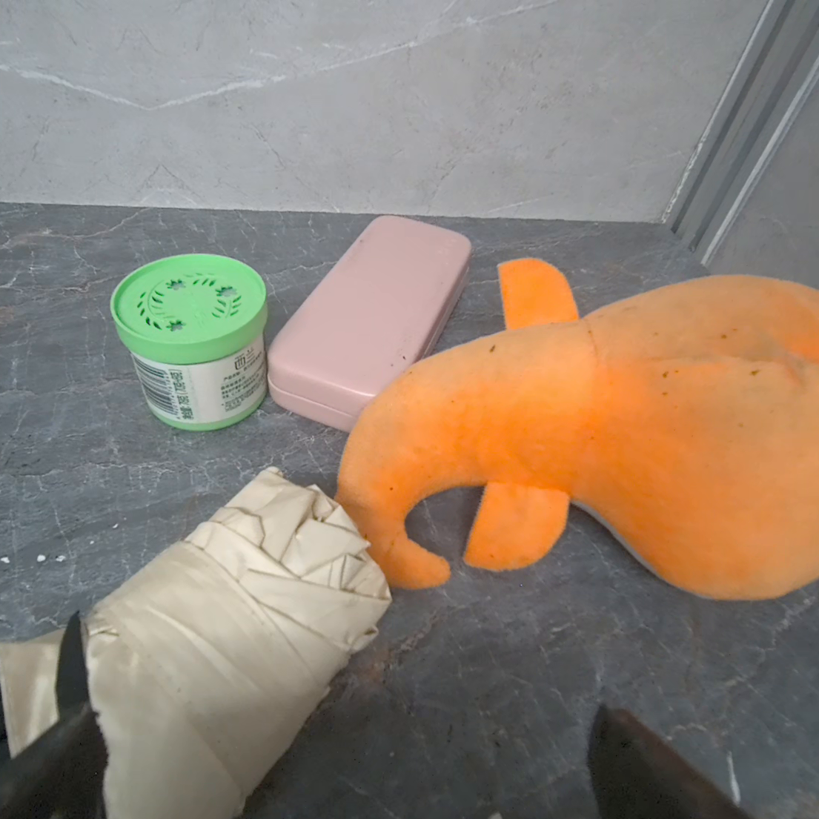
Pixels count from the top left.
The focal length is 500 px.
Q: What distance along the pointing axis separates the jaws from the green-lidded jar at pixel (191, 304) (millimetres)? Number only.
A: 157
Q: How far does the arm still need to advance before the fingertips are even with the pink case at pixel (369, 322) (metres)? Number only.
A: 0.183
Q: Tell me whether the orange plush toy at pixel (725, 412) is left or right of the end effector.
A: right
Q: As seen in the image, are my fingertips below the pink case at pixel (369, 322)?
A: yes
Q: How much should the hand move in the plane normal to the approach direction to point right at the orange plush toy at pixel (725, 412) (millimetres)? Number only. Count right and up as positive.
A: (116, 27)
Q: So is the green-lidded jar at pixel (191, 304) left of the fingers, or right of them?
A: left
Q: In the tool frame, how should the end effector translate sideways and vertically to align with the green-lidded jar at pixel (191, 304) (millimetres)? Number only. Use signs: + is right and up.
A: (-74, 42)
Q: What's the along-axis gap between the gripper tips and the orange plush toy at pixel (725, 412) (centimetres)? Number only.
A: 8.3
